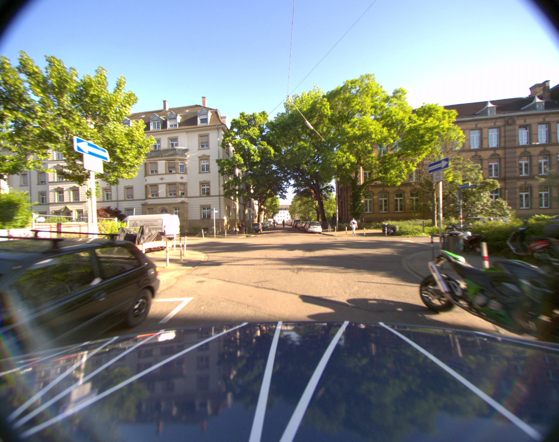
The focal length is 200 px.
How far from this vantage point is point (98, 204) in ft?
95.0

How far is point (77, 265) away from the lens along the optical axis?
2304 mm

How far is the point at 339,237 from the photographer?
680 inches

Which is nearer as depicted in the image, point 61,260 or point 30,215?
point 61,260

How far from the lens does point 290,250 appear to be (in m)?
10.5

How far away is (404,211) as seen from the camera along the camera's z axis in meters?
29.7

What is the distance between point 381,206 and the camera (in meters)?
36.9

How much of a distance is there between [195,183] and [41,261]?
2652 cm

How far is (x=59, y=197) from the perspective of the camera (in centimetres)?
2946

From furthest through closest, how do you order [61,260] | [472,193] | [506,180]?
1. [506,180]
2. [472,193]
3. [61,260]

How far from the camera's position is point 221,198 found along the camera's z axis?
2572cm

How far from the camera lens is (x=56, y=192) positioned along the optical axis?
2929 cm

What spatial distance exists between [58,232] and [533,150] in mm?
50322

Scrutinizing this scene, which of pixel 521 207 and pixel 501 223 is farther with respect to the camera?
pixel 521 207

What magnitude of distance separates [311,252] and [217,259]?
4507mm

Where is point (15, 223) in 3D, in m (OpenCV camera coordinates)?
(-7.14, 0.00, 5.28)

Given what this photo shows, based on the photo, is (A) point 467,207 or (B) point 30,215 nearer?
(B) point 30,215

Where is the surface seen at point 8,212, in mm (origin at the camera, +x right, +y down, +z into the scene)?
(-7259, -296, 5231)

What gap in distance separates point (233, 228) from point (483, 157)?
3724 cm

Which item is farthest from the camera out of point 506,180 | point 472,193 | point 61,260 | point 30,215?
point 506,180

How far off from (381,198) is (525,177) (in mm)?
18300

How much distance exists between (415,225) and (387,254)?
13.6 meters

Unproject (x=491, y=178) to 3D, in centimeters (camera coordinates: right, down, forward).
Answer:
(2466, -520, 2295)
